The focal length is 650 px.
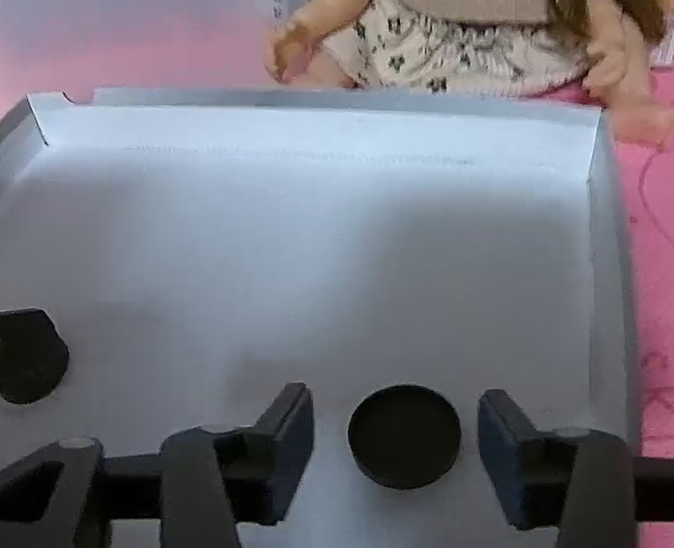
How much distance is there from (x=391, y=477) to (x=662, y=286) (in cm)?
12.8

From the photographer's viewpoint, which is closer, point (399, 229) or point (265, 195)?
point (399, 229)

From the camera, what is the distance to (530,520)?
96 millimetres

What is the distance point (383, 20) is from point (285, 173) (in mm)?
118

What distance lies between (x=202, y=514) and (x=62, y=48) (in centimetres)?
36.9

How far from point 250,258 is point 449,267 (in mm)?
77

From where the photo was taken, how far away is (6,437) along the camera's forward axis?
0.21 m

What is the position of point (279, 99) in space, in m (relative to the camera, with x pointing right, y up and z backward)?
(-0.027, 0.080, -0.295)

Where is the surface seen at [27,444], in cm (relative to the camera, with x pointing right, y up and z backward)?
(-11.0, -6.1, -20.9)

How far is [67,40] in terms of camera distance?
0.36 meters

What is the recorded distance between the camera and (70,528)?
68 mm

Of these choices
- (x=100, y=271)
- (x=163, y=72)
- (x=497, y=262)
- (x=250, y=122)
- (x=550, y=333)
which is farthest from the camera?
(x=163, y=72)

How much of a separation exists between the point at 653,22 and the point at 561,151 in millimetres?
103

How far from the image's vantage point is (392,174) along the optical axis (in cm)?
28.2

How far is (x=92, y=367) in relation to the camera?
0.753 feet

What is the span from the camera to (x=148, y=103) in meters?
0.31

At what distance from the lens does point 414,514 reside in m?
0.18

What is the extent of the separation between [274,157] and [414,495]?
174 mm

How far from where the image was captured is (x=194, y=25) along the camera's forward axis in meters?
0.35

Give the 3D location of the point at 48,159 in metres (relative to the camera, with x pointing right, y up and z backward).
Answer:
(-0.158, 0.060, -0.329)

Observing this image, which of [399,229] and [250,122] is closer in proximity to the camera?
[399,229]

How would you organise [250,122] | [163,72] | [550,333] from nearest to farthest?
[550,333], [250,122], [163,72]

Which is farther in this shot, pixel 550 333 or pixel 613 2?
pixel 613 2
